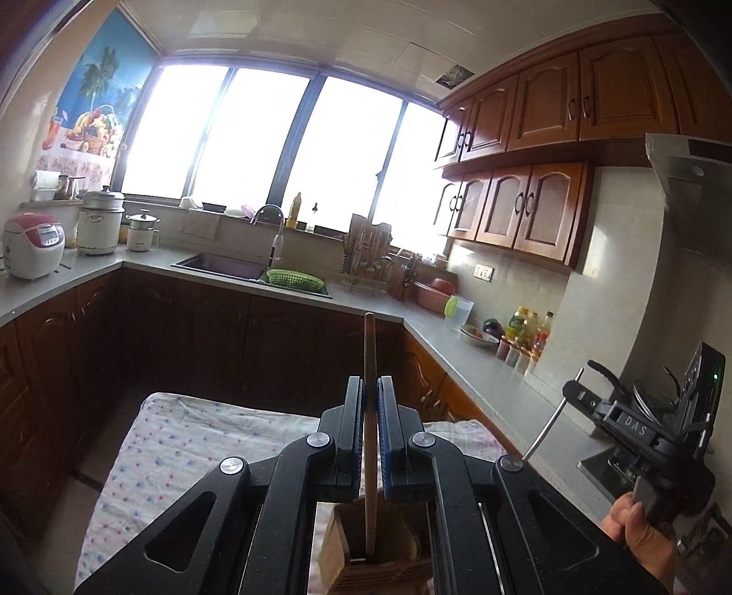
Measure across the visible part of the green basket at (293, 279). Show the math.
True size ≈ 28.5 cm
Edge pixels: (267, 274), (324, 286)
Apparent size = √((324 − 267)² + (286 − 274)²) = 58 px
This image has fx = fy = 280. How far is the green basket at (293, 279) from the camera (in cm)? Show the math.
Depth = focal length × true size ÷ apparent size = 280 × 28.5 ÷ 58 = 137.6 cm
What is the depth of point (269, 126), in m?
1.506
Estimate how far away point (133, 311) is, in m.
0.989
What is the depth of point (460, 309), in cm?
134.6
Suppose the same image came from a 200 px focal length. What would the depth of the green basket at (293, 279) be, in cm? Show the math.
Depth = focal length × true size ÷ apparent size = 200 × 28.5 ÷ 58 = 98.3 cm
